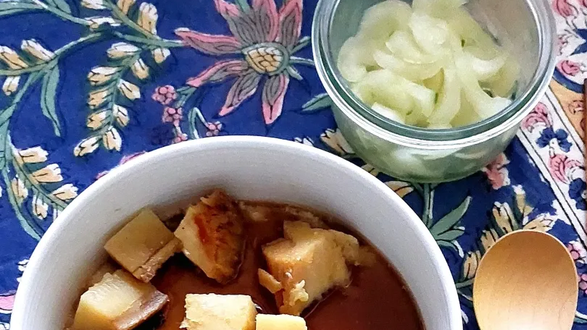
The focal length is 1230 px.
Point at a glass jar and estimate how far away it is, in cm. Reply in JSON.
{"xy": [490, 10], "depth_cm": 54.9}
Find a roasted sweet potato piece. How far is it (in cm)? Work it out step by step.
Position in the image: (308, 264)
Endpoints: (266, 286), (351, 235)
Size in the image = sqrt((351 - 266)^2 + (286 - 235)^2) = 99 px
True size: about 3.9 cm
Depth = focal length * true size / size in the image = 1230 * 3.9 / 99 = 48.5 cm
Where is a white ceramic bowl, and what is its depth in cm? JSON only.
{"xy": [252, 184], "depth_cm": 49.0}
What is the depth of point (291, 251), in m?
0.48
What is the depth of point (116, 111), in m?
0.54
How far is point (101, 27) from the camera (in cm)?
55.1
